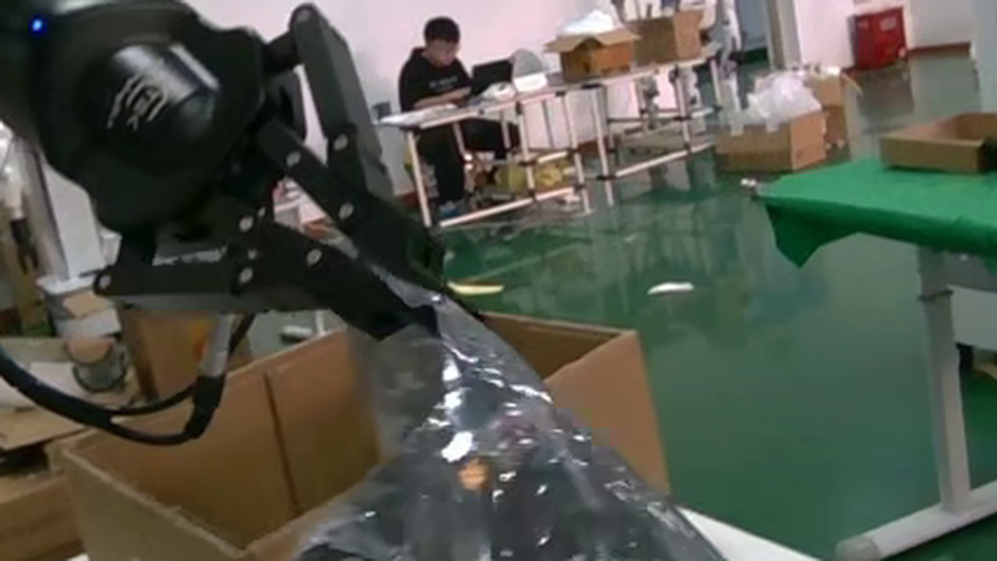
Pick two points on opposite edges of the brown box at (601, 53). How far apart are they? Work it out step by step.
Actual size ~ 40.6 cm
Edge pixels: (560, 60), (635, 49)
Apparent size = sqrt((635 - 560)**2 + (60 - 49)**2) = 76 px
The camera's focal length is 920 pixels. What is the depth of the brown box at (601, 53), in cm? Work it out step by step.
Depth = focal length * actual size / apparent size = 920 * 40.6 / 76 = 491.5 cm
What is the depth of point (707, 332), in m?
3.051
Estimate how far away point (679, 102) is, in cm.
567.1
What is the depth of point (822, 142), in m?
4.875
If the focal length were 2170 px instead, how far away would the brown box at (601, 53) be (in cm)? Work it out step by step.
Depth = focal length * actual size / apparent size = 2170 * 40.6 / 76 = 1159.2 cm
